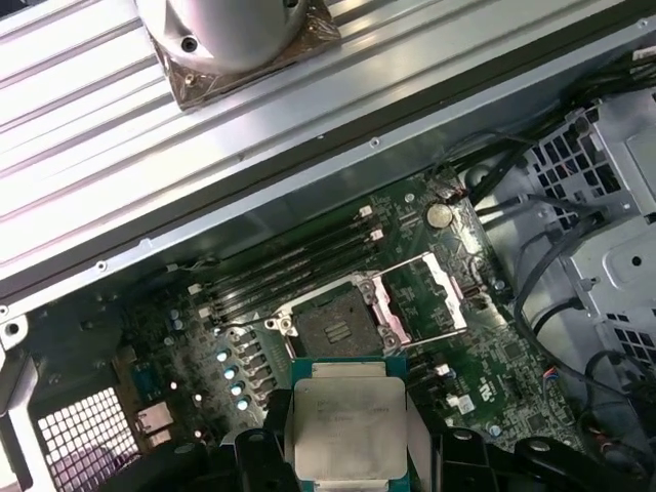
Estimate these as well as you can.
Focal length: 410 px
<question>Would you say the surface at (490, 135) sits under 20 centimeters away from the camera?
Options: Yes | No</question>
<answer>No</answer>
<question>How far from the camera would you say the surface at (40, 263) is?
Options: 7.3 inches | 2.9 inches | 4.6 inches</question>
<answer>7.3 inches</answer>
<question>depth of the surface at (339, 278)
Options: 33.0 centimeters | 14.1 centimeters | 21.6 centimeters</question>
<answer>33.0 centimeters</answer>
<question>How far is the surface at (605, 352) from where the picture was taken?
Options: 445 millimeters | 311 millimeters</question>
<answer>311 millimeters</answer>
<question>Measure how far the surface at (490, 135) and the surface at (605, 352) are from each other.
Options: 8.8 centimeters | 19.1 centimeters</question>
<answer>19.1 centimeters</answer>
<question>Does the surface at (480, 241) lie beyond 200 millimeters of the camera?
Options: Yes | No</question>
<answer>Yes</answer>
